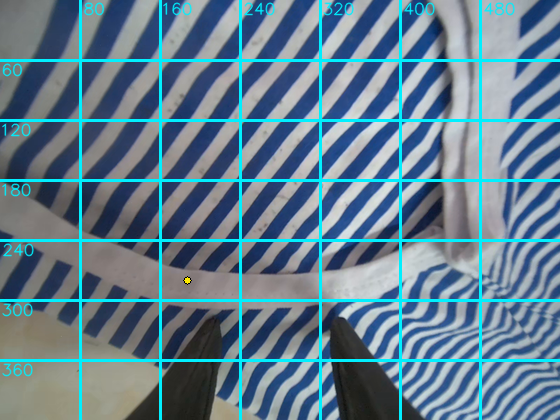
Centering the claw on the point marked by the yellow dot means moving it 0.03 metres left and 0.02 metres up.
